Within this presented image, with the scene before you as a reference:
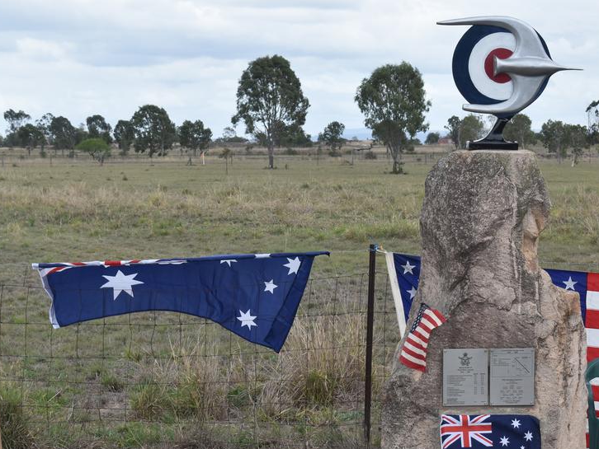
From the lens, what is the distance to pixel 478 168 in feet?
17.8

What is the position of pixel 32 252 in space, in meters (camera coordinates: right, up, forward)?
(-4.60, -0.48, 17.09)

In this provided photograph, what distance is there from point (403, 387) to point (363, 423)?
7.43ft

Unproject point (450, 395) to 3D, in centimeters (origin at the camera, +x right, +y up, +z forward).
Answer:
(84, -95, 548)

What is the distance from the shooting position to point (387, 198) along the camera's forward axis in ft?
88.8

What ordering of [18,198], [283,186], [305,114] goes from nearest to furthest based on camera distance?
[18,198] < [283,186] < [305,114]

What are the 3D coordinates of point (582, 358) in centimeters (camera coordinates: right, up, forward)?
(161, -77, 565)

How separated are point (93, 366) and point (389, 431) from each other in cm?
500

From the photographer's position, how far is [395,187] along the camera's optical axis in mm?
33220

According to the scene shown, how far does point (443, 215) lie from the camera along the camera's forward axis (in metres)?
5.50

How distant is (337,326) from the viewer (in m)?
9.21

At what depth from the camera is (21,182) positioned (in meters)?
36.1

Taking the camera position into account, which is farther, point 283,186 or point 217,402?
point 283,186

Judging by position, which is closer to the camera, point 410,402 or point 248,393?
point 410,402

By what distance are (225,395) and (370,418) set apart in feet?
4.29

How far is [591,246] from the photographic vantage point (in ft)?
56.0

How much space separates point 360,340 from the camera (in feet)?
29.2

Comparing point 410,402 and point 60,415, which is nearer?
point 410,402

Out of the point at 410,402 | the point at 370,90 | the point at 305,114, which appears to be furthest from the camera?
the point at 305,114

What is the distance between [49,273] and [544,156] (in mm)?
73146

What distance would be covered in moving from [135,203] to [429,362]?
781 inches

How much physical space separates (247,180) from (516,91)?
1335 inches

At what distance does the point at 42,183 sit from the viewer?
36.1 metres
